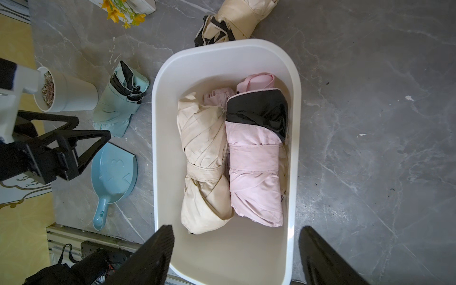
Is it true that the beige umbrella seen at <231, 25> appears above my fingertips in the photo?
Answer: yes
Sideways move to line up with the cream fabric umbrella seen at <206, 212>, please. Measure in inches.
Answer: 1.4 inches to the left
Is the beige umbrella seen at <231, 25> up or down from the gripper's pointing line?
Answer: up
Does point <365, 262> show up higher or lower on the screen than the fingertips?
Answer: lower
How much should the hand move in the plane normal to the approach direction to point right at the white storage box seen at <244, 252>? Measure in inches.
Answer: 0.6 inches to the right, 5.3 inches down
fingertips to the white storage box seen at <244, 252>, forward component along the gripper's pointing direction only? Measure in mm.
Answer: around 71 millimetres
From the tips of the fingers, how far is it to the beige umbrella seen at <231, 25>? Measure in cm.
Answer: around 25.7 centimetres
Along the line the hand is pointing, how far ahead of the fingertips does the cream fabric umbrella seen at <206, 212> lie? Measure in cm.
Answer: around 8.5 centimetres
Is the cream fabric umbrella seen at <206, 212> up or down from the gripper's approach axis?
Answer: down
